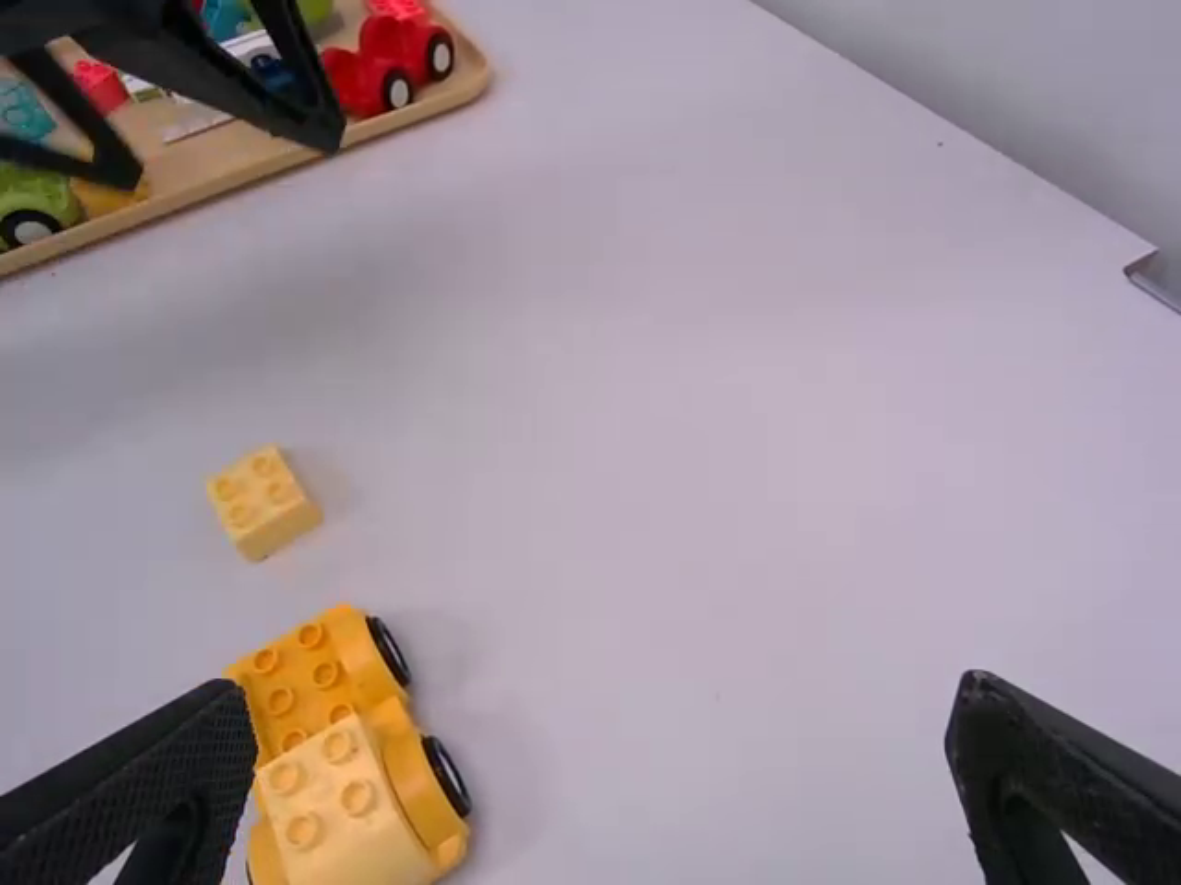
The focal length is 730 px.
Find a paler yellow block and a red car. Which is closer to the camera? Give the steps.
Paler yellow block: pixel (264, 507), depth ≈ 28.3 cm
Red car: pixel (403, 54), depth ≈ 46.6 cm
Depths: 28.3 < 46.6
Answer: paler yellow block
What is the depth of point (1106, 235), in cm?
35.9
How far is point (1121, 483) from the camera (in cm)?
27.8
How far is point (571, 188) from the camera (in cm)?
41.3
